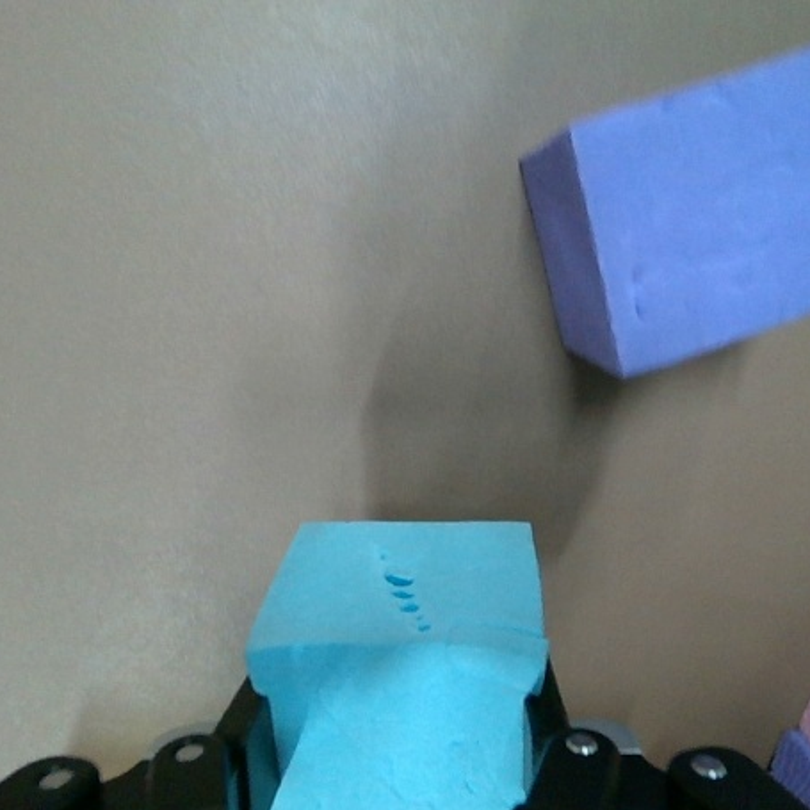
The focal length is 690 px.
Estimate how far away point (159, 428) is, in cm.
21.5
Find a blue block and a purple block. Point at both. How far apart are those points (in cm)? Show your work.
Blue block: at (696, 226), depth ≈ 15.8 cm
Purple block: at (803, 769), depth ≈ 24.9 cm
Gap in the image plane ≈ 18.5 cm
Depth gap = 24.9 - 15.8 = 9.1 cm
Straight-line distance = √(gap in the image plane² + depth gap²) = √(18.5² + 9.1²) = 20.6 cm
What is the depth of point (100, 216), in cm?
19.9
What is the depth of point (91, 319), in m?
0.205
